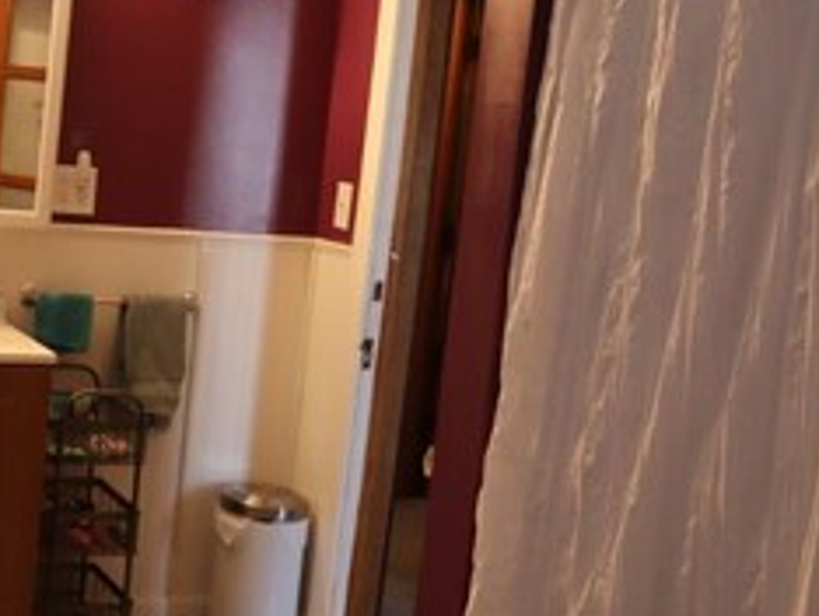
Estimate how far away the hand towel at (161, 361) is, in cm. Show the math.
Edges: (168, 295), (157, 427)
Physical span ≈ 35.5 cm
Apparent span = √((168 − 157)² + (427 − 295)²) = 132 px
Focal length ≈ 1630 px
Distance from the camera = focal length × physical span ÷ apparent span = 1630 × 35.5 ÷ 132 = 438.4 cm
